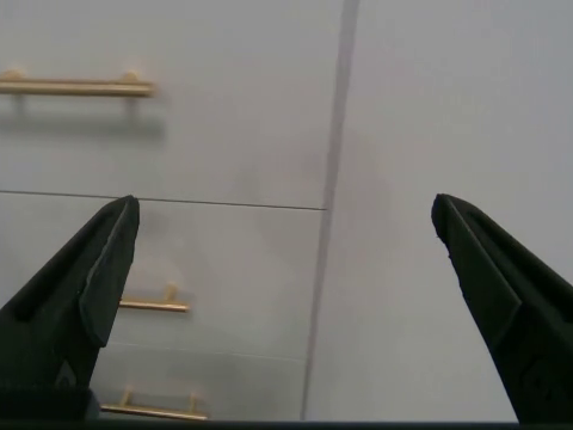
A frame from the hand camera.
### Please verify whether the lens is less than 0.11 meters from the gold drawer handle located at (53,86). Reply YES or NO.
NO

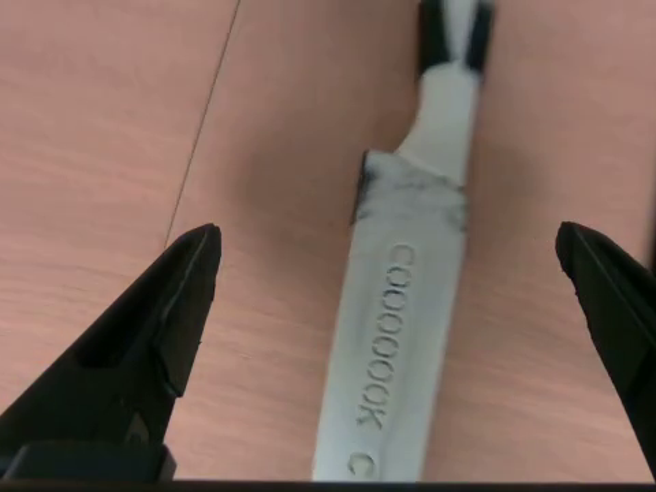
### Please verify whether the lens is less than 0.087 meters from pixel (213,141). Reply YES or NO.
NO

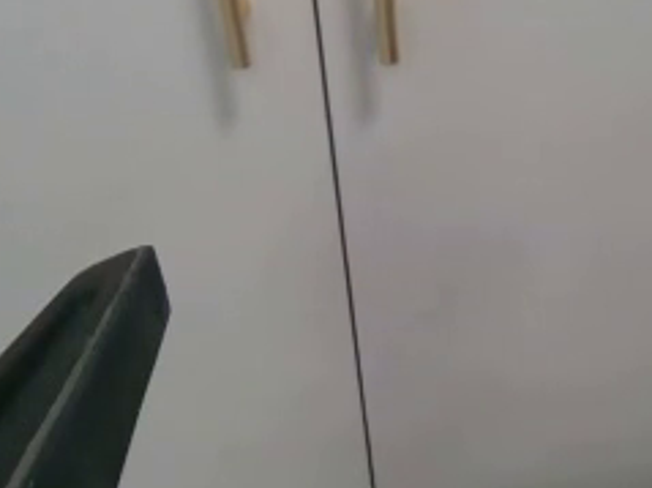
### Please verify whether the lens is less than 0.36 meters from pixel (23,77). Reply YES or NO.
NO

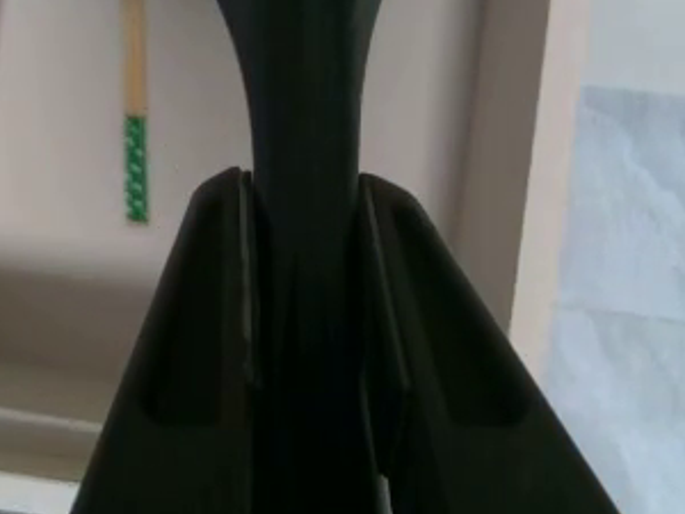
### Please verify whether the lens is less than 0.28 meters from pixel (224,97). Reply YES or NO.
NO

